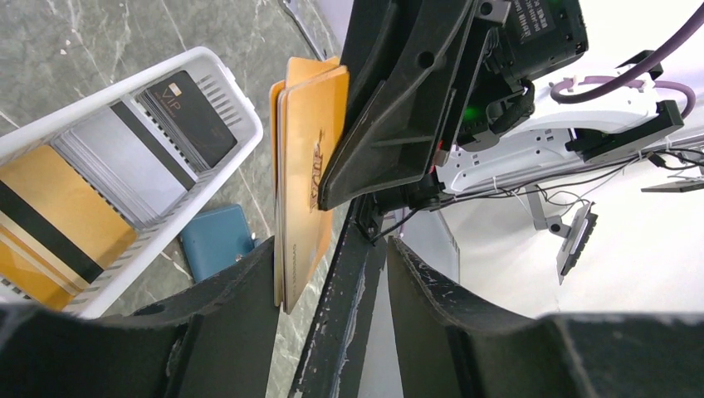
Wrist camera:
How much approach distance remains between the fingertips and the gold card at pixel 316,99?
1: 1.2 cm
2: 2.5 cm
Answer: 2
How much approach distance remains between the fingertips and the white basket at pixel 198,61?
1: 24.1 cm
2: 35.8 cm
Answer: 1
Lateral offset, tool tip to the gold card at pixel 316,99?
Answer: Left: 0.6 cm
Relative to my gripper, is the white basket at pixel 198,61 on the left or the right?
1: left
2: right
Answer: 1
